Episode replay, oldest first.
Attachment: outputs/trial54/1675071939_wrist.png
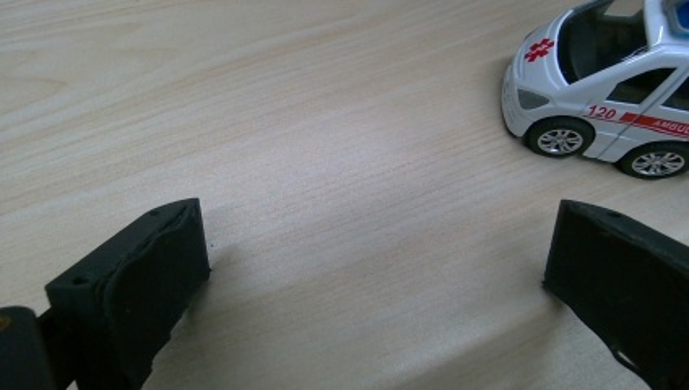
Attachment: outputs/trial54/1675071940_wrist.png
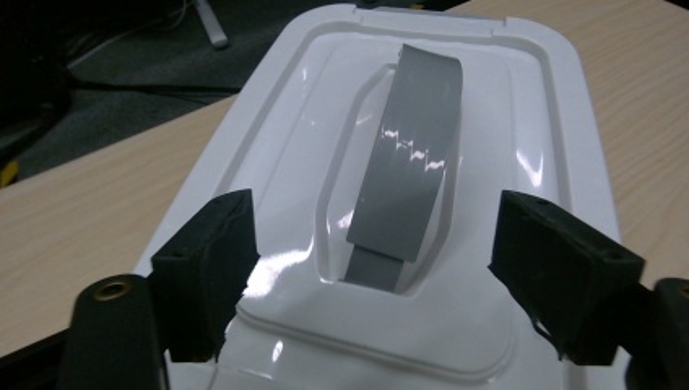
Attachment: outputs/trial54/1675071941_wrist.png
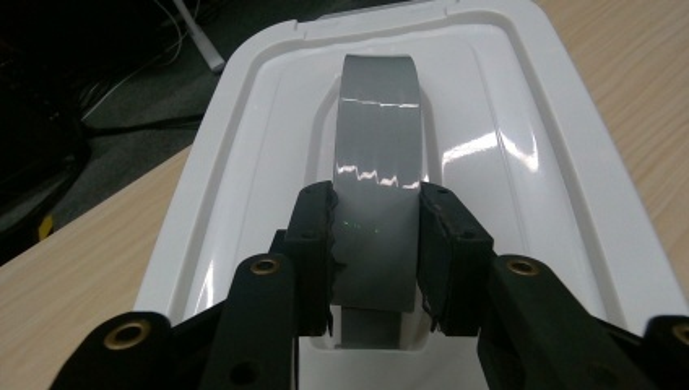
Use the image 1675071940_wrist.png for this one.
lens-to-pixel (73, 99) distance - 141.0 centimetres
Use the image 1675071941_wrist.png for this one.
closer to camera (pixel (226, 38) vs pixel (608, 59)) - Pixel (608, 59)
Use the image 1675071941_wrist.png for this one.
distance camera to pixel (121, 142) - 145.7 centimetres
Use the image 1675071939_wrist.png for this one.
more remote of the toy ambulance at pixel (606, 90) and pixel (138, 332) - The toy ambulance at pixel (606, 90)
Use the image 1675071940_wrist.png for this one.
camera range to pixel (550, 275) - 7.7 centimetres
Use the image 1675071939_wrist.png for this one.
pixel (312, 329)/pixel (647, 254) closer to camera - Pixel (647, 254)
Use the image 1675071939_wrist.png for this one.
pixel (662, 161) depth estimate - 9.9 centimetres
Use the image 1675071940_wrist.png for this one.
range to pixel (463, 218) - 22.5 centimetres
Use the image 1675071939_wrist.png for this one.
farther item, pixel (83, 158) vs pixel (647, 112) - Pixel (83, 158)
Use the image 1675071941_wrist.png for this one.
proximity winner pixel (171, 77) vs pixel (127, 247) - Pixel (127, 247)
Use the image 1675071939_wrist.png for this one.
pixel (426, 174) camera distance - 11.1 centimetres
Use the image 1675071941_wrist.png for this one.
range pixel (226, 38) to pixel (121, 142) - 71.2 centimetres
